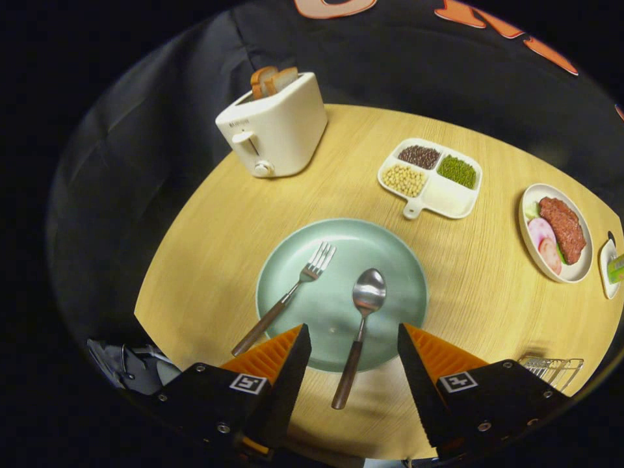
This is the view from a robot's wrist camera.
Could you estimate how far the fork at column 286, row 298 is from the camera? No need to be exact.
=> 0.25 metres
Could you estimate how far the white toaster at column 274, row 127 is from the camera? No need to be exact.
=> 0.27 metres
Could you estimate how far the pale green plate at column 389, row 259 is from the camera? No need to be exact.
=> 0.25 metres
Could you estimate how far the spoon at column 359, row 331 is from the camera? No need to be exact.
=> 0.22 metres
